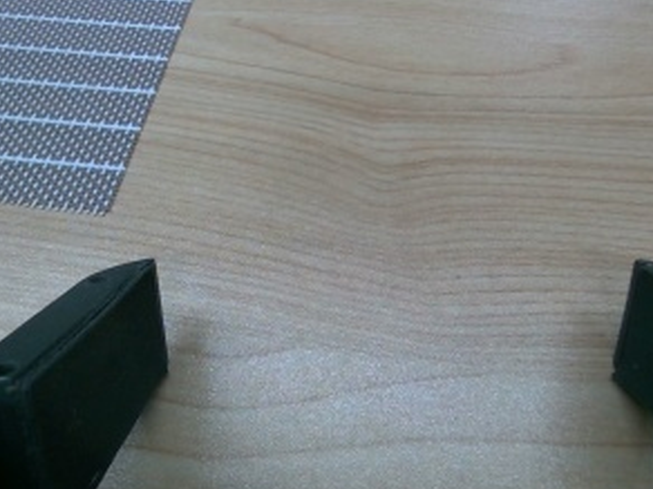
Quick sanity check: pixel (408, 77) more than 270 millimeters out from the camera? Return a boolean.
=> false
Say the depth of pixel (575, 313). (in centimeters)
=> 10.1 centimeters.
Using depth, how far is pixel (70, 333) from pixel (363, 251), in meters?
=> Somewhere around 0.062 meters.
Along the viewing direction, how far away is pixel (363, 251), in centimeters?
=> The depth is 10.9 centimeters.
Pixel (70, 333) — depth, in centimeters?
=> It's 6.4 centimeters away.
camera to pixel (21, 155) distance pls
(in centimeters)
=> I'd say 12.5 centimeters.
